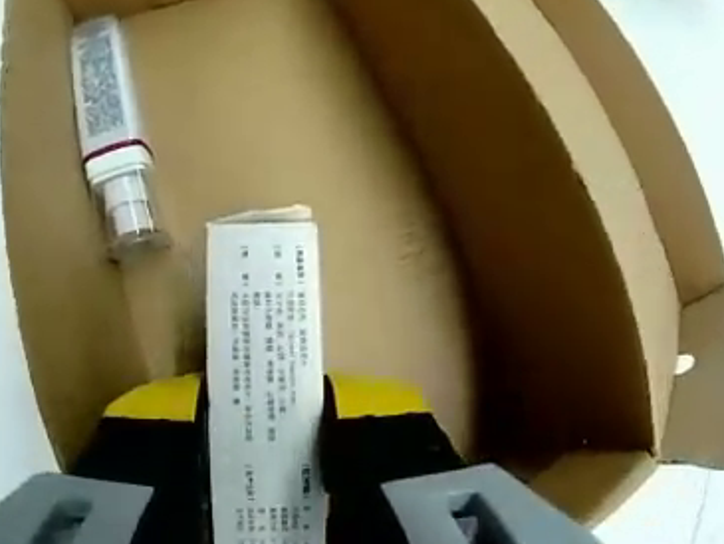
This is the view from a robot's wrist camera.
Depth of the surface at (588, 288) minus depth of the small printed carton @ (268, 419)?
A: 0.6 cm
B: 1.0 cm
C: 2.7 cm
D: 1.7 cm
C

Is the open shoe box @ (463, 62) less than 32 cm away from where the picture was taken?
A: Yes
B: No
A

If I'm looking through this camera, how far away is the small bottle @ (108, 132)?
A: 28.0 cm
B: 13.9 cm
B

